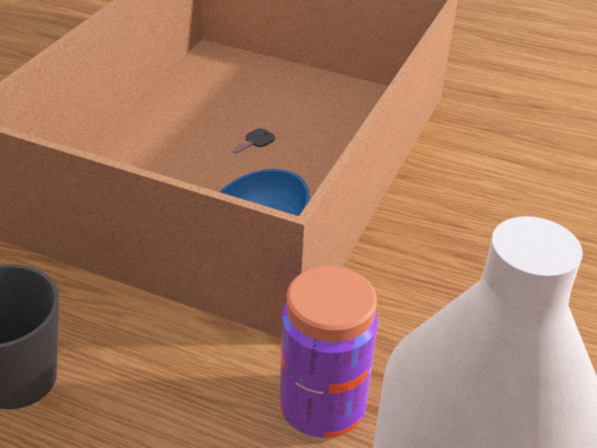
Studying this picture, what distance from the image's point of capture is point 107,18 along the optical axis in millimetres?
829

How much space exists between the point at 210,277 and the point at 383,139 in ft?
0.65

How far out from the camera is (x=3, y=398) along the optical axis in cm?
60.1

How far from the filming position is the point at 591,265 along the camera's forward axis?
0.75 metres

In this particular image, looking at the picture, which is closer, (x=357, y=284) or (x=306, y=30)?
(x=357, y=284)

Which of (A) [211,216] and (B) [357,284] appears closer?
(B) [357,284]

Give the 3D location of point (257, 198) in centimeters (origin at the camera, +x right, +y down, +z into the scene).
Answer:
(-3.6, -2.3, 76.5)

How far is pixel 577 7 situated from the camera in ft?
3.75

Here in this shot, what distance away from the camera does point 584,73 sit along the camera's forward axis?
1.01 meters

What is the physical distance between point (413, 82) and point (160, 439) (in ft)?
1.30

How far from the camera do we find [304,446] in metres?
0.60

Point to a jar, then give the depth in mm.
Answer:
(327, 351), 541 mm

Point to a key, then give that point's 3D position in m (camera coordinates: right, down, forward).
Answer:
(256, 140), at (-0.042, -0.084, 0.870)

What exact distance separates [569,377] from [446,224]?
19.16 inches

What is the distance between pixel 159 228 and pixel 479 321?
391 mm

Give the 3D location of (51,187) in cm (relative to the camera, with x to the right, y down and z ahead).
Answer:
(-19.4, -2.9, 67.9)

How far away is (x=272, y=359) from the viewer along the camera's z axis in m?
0.66

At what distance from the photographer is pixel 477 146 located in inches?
34.88
